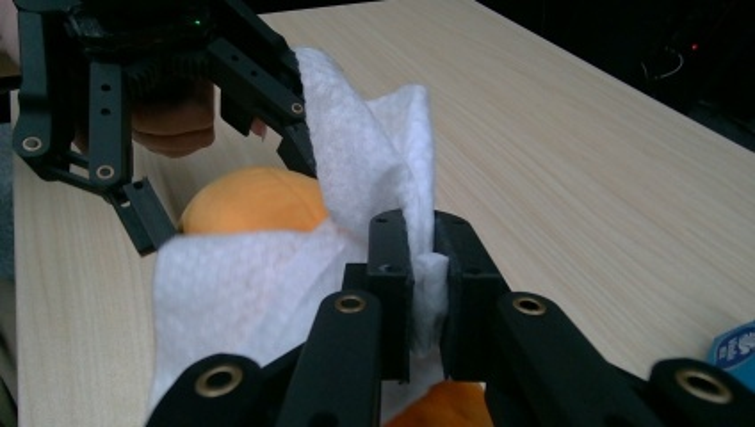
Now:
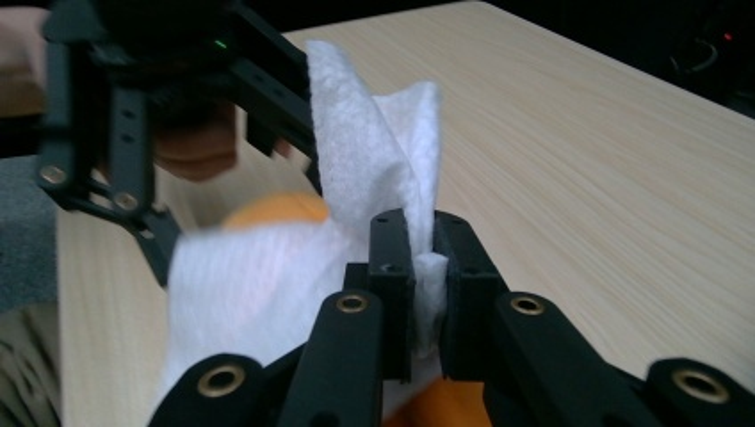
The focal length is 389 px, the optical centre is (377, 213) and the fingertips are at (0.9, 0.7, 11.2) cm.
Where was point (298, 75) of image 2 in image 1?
[274, 58]
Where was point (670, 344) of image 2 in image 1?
[617, 335]
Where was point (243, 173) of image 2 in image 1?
[217, 148]
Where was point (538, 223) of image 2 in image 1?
[504, 217]
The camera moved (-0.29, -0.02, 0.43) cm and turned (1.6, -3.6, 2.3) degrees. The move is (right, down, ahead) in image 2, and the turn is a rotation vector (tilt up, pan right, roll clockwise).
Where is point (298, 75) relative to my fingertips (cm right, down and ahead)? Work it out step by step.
In image 1: (274, 58)
Lens distortion: small
With the camera's turn undone = (274, 58) rotated by (-1.6, 3.6, -2.3) degrees = (295, 76)
Disparity in x = 295 - 298 = -3 px, too small to triangulate
Estimated depth: about 16.9 cm
Right of the camera = (x - centre x) * depth / focal length = (298 - 377) * 16.9 / 389 = -3.4 cm
Down from the camera = (y - centre y) * depth / focal length = (75 - 213) * 16.9 / 389 = -6.0 cm
Offset = (right, down, depth) - fingertips = (-3.4, -6.0, 16.9) - (0.9, 0.7, 11.2) = (-4.3, -6.7, 5.7) cm
Would the fingertips close on that exact spot? no
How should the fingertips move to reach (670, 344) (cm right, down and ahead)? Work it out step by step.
In image 1: (617, 335)
Lens distortion: small, but there's too little parallax to triangulate reliably
Estimated depth: about 21.5 cm
Right of the camera: about 16.4 cm
Down from the camera: about 7.3 cm
Offset = (right, down, depth) - fingertips = (16.4, 7.3, 21.5) - (0.9, 0.7, 11.2) = (15.5, 6.6, 10.3) cm
Would the fingertips close on that exact spot? no
